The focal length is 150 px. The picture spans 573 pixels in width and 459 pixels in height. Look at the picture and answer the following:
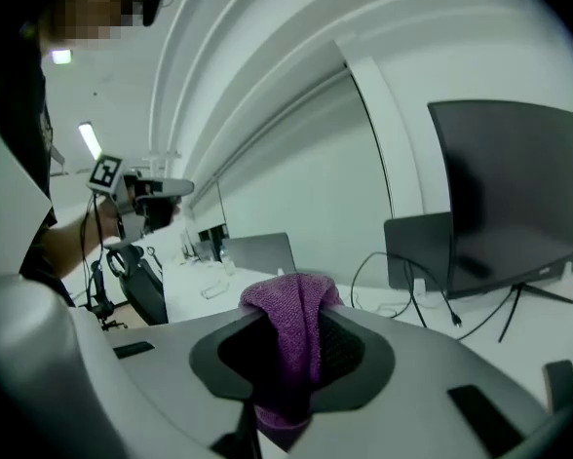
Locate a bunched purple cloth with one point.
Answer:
(289, 344)

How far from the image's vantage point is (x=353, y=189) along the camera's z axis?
0.692 metres

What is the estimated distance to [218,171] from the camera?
161.3 centimetres

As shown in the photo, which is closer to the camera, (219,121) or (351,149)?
(351,149)

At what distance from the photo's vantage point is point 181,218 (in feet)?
9.521

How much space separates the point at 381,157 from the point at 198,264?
6.580 ft

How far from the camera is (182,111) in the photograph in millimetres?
784

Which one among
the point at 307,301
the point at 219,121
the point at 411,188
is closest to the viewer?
the point at 307,301

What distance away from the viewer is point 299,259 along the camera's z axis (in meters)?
1.064

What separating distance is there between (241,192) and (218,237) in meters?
0.987

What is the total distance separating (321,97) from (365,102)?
0.433 m

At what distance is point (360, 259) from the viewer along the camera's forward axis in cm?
74.7

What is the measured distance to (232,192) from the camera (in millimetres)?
1535

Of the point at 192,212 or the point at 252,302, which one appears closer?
the point at 252,302

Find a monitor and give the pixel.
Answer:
[506, 192]

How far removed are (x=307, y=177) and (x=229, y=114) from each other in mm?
870

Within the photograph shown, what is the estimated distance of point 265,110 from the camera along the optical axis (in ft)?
2.700

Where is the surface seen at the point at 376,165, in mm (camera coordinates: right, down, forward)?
(421, -302, 584)

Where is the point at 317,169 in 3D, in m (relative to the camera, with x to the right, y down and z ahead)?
(0.177, -0.354, 0.806)
